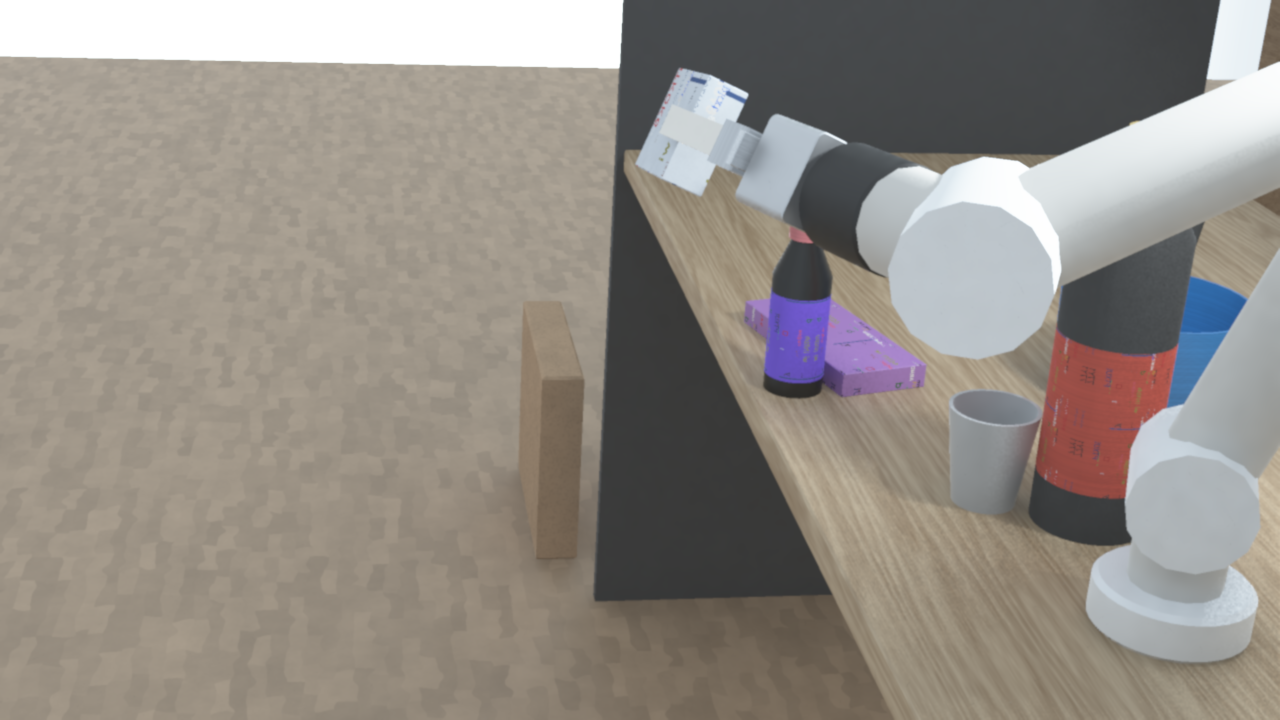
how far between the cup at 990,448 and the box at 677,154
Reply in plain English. It's about 0.36 m.
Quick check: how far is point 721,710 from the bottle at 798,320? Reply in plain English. About 0.92 m apart.
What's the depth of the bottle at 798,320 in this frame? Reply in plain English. I'd say 1.51 m.
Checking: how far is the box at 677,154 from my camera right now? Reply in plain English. 1.15 m.
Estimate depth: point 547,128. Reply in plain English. I'd say 4.99 m.
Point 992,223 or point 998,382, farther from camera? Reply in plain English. Point 998,382, it's more distant.
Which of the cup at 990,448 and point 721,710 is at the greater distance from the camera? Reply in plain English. I think point 721,710.
